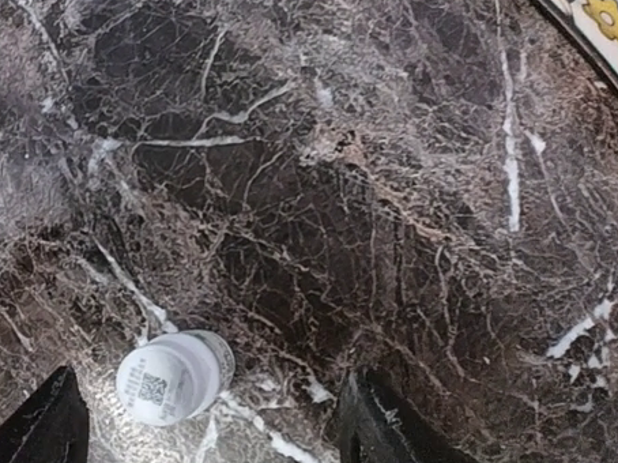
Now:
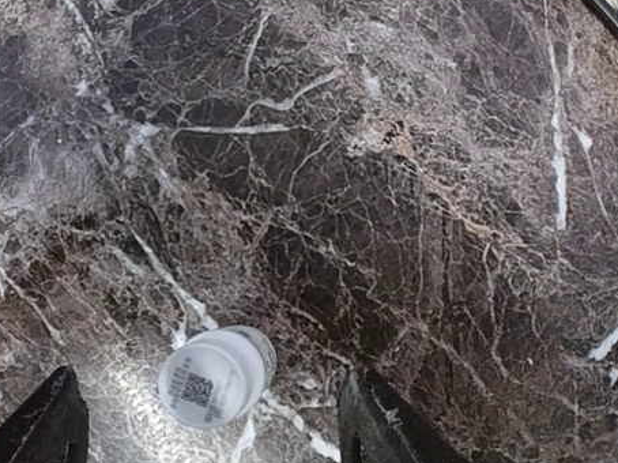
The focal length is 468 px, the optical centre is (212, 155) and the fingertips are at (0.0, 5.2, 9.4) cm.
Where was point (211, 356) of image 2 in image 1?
[165, 357]
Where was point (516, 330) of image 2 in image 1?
[471, 330]
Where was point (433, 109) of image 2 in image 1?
[384, 118]
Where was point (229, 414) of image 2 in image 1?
[182, 413]
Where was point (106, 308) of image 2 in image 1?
[73, 315]
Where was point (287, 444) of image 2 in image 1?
[249, 444]
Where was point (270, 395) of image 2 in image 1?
[230, 397]
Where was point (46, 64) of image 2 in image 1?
[15, 82]
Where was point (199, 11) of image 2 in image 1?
[159, 29]
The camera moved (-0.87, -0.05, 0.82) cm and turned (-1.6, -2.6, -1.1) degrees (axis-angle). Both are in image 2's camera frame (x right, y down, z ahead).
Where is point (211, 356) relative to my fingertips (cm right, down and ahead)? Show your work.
Same point in image 1: (165, 357)
Lens distortion: too large to triangulate
Depth ≈ 11.9 cm
Right of the camera ≈ 0.0 cm
Down from the camera ≈ 5.5 cm
Offset = (right, down, depth) - fingertips = (0.0, 5.5, 11.9) - (0.0, 5.2, 9.4) = (0.0, 0.3, 2.5) cm
Between the fingers? no
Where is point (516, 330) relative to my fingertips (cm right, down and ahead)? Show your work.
Same point in image 1: (471, 330)
Lens distortion: too large to triangulate
Depth ≈ 14.1 cm
Right of the camera ≈ 11.4 cm
Down from the camera ≈ 6.5 cm
Offset = (right, down, depth) - fingertips = (11.4, 6.5, 14.1) - (0.0, 5.2, 9.4) = (11.4, 1.3, 4.7) cm
Between the fingers? no
